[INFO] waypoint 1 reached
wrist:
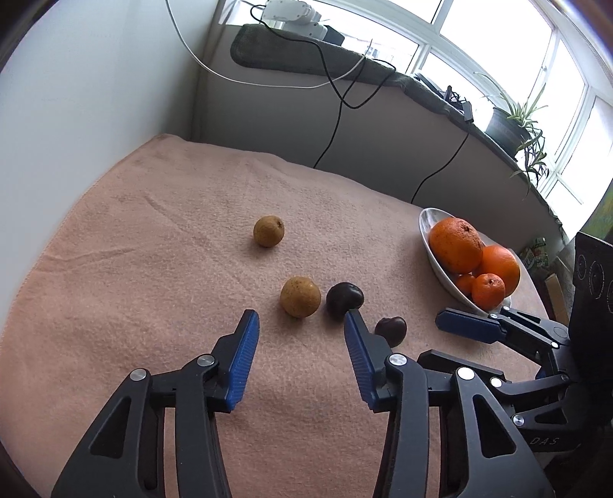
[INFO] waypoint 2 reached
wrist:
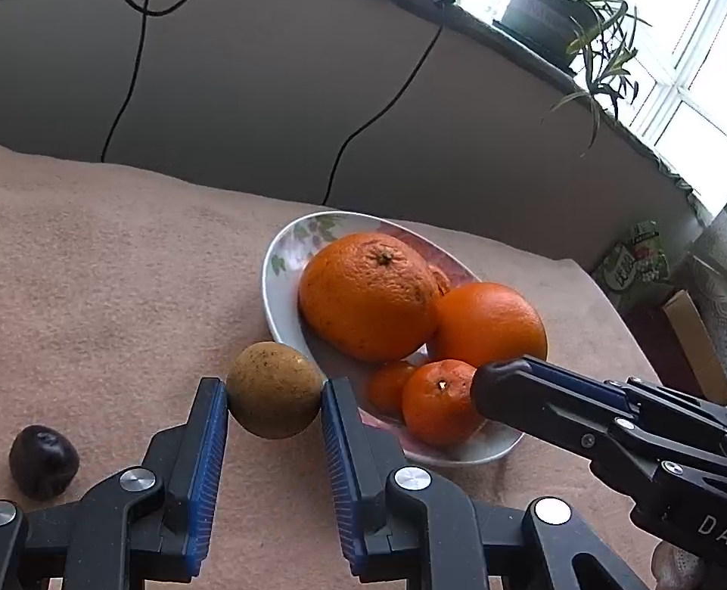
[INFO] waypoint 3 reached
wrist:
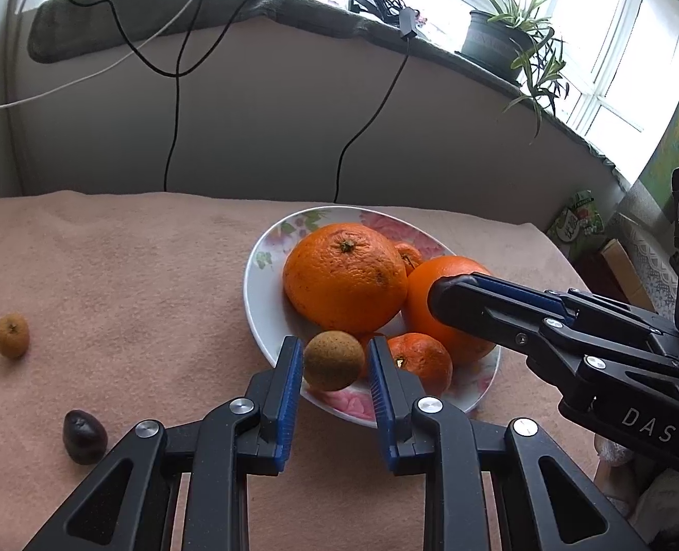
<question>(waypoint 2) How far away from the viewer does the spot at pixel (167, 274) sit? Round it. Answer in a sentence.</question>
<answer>The spot at pixel (167, 274) sits 23 cm from the camera.</answer>
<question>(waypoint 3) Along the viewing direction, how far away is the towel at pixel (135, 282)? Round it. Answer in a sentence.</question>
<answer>In camera coordinates, the towel at pixel (135, 282) has a depth of 18 cm.</answer>
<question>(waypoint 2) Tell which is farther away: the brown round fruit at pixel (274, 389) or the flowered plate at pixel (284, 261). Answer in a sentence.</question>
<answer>Checking the brown round fruit at pixel (274, 389) against the flowered plate at pixel (284, 261), the farther from the camera turns out to be the flowered plate.</answer>
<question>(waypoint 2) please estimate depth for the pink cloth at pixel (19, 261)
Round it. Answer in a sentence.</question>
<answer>From the look of it, the pink cloth at pixel (19, 261) is 18 cm from the camera.</answer>
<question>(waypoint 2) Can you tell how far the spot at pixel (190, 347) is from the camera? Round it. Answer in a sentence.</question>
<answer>The spot at pixel (190, 347) sits 21 cm from the camera.</answer>
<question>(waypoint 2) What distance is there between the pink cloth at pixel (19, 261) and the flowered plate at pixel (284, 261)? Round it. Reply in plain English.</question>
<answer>Straight-line distance, the pink cloth at pixel (19, 261) to the flowered plate at pixel (284, 261): 14 cm.</answer>
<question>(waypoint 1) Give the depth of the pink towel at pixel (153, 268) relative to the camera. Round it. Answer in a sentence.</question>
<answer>The scene depth at the pink towel at pixel (153, 268) is 14 cm.</answer>
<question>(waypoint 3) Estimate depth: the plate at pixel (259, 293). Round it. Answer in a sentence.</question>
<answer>Seen from the camera, the plate at pixel (259, 293) lies at a depth of 17 cm.</answer>
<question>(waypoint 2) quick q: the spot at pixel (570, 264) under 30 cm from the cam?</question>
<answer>no</answer>
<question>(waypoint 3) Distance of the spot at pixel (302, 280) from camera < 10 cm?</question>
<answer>no</answer>
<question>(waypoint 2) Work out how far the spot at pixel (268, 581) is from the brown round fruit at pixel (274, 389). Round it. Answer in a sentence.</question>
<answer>Going straight from the spot at pixel (268, 581) to the brown round fruit at pixel (274, 389) covers 9 cm.</answer>
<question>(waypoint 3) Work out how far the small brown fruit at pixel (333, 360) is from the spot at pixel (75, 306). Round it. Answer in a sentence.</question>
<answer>Between the small brown fruit at pixel (333, 360) and the spot at pixel (75, 306), the distance is 17 cm.</answer>
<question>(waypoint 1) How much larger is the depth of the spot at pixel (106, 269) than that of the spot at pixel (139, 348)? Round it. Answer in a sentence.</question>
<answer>Along the optical axis, the spot at pixel (106, 269) lies beyond the spot at pixel (139, 348) by 2 cm.</answer>
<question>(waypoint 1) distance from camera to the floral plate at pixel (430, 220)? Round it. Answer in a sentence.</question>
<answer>The depth of the floral plate at pixel (430, 220) is 28 cm.</answer>
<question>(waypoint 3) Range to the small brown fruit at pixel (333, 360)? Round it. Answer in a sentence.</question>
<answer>The distance from the camera to the small brown fruit at pixel (333, 360) comes out to 12 cm.</answer>
